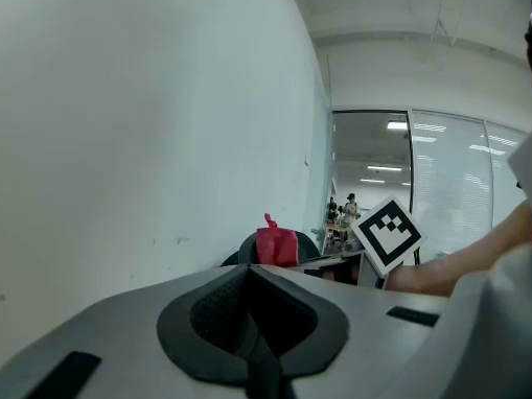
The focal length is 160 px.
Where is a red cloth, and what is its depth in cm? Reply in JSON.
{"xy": [277, 244], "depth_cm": 21.4}
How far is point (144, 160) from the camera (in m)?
0.193
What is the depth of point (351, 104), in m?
1.572
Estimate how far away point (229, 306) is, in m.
0.082
